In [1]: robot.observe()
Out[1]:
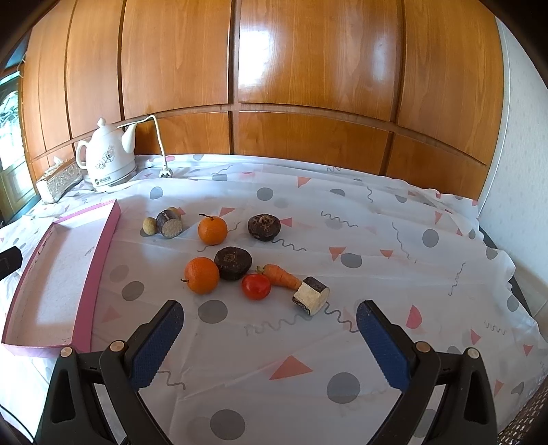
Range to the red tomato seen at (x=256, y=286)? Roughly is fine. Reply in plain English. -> 209 mm from the camera.
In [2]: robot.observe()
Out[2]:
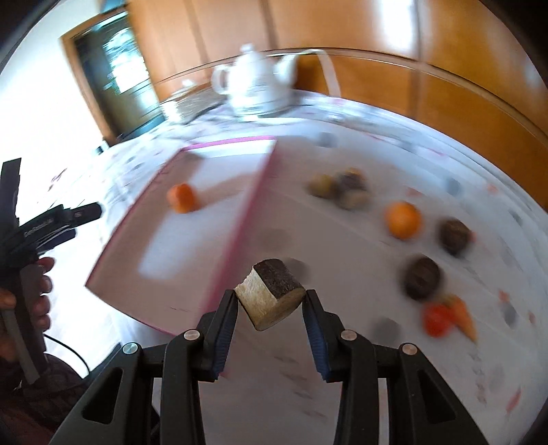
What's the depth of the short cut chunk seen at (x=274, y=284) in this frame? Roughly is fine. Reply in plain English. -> About 99 mm.
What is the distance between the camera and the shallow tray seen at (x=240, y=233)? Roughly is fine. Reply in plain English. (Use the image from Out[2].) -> Somewhere near 201 mm.
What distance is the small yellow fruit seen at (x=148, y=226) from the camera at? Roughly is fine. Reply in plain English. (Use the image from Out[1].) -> Around 275 mm.
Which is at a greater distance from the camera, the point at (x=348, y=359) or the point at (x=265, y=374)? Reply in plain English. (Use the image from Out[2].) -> It's the point at (x=265, y=374).
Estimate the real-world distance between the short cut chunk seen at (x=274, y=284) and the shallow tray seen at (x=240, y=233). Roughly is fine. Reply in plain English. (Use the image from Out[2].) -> That's roughly 110 mm.
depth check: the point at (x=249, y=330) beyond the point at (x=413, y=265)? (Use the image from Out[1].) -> no
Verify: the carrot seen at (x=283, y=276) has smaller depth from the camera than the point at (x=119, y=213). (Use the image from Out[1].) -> yes
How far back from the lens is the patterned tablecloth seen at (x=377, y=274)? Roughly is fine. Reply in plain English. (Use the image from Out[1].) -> 248 mm, roughly.
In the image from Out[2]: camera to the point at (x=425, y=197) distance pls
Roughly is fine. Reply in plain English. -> Its depth is about 220 mm.
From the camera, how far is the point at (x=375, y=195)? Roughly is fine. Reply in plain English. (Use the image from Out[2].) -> It's roughly 233 mm from the lens.
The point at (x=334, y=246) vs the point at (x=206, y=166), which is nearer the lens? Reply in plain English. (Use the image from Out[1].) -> The point at (x=334, y=246), by the look of it.
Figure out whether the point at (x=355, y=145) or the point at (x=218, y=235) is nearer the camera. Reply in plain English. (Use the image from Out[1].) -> the point at (x=218, y=235)
